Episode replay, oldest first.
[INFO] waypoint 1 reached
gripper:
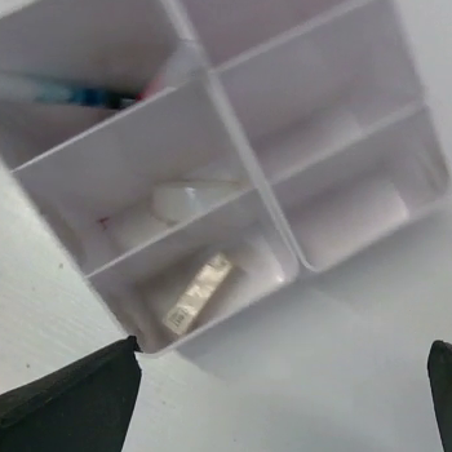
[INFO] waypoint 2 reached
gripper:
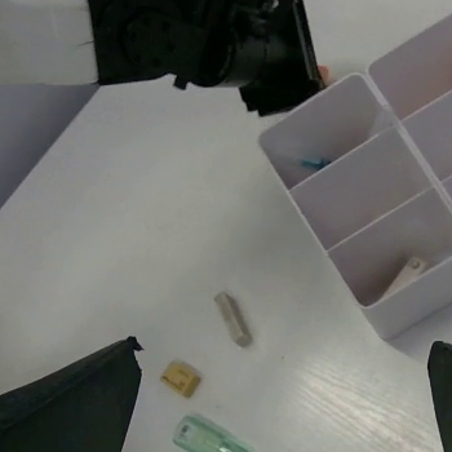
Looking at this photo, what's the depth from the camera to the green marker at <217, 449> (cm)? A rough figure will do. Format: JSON {"result_cm": 42}
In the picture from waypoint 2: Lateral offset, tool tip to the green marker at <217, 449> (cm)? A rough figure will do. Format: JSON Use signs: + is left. {"left_cm": 7}
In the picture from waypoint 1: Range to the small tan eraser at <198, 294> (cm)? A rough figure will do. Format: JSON {"result_cm": 30}
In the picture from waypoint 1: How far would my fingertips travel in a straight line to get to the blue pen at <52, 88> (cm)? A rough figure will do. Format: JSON {"result_cm": 18}
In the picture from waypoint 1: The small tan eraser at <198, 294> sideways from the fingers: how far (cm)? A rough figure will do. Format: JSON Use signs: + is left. {"left_cm": 6}
